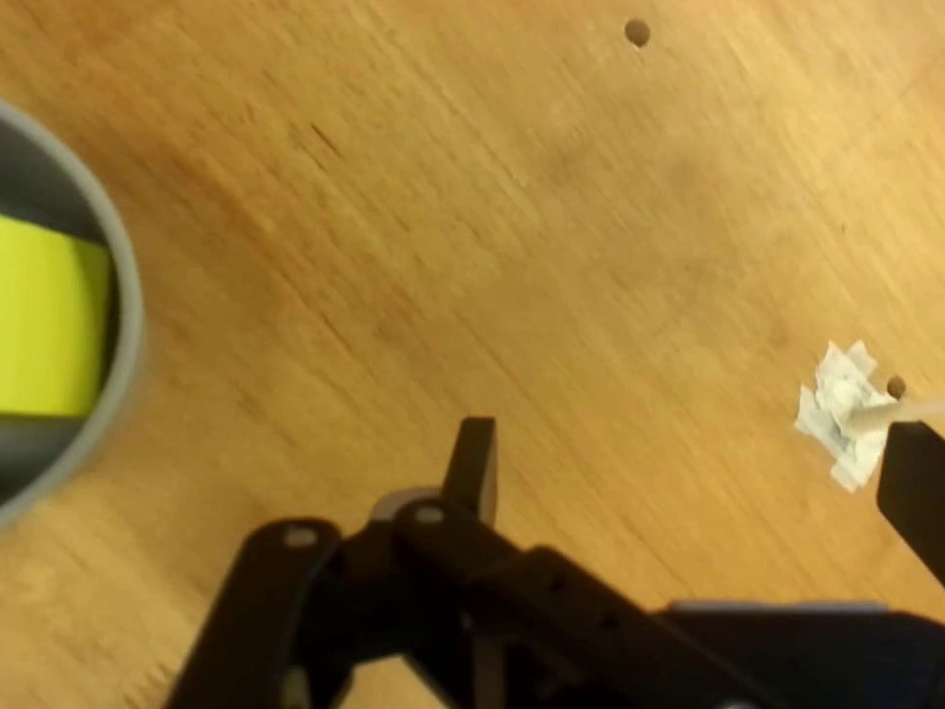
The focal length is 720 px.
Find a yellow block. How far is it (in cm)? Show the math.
Position in the image: (13, 279)
Edges: (15, 221), (15, 414)
Apparent span = 414 − 221 = 193 px
Real span ≈ 3.3 cm
Depth = focal length × real span ÷ apparent span = 720 × 3.3 ÷ 193 = 12.3 cm
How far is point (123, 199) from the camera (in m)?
0.182
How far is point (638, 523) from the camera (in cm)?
22.7
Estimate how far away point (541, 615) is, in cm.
8.5
